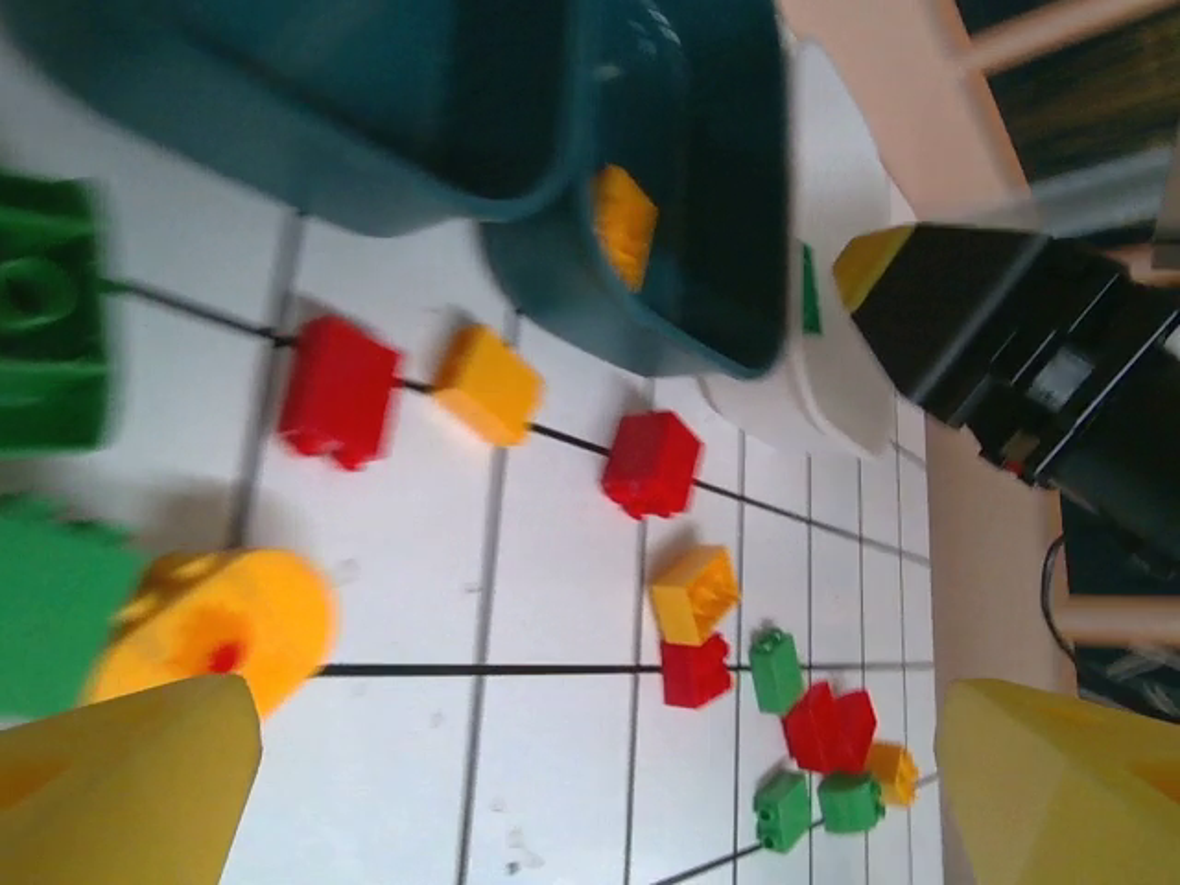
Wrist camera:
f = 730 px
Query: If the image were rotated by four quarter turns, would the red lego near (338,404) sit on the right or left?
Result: left
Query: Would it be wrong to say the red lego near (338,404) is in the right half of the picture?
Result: yes
